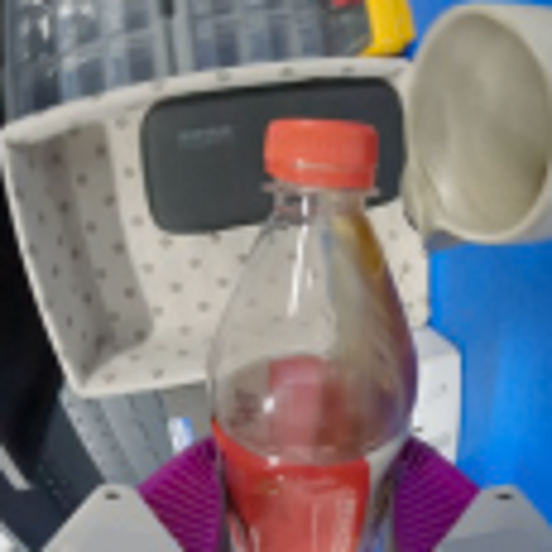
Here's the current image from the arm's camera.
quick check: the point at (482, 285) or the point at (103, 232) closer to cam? The point at (482, 285)
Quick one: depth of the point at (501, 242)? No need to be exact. Approximately 4 inches
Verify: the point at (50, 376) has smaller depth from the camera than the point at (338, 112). No
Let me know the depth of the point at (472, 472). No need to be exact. Approximately 14 inches
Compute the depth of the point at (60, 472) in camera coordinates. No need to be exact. Approximately 27 inches
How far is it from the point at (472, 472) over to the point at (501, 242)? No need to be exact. Approximately 13 inches
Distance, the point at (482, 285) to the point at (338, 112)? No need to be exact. Approximately 7 inches
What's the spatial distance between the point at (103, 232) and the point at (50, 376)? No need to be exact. Approximately 10 inches
